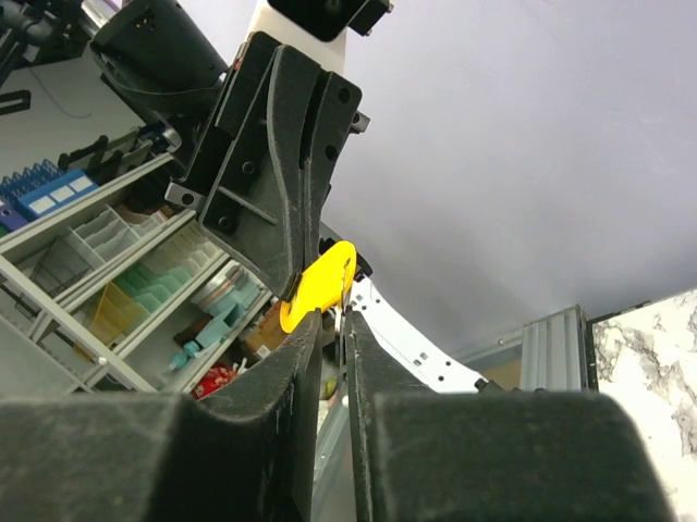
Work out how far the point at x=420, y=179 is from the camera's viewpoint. 0.64 m
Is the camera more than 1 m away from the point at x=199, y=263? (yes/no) yes
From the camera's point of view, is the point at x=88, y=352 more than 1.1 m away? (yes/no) yes
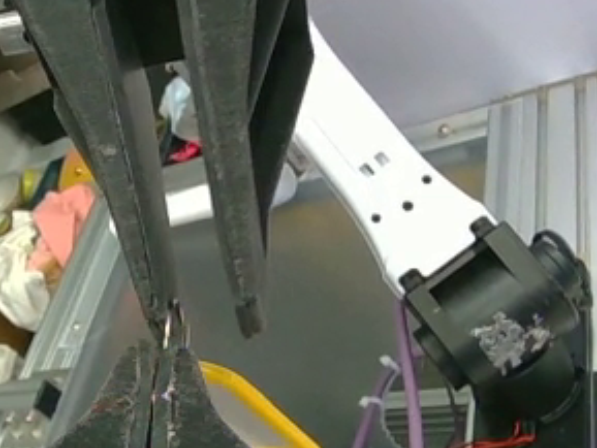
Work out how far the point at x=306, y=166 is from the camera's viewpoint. 0.81 m
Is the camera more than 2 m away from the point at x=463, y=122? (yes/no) no
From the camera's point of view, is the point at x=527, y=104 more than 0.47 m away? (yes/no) yes
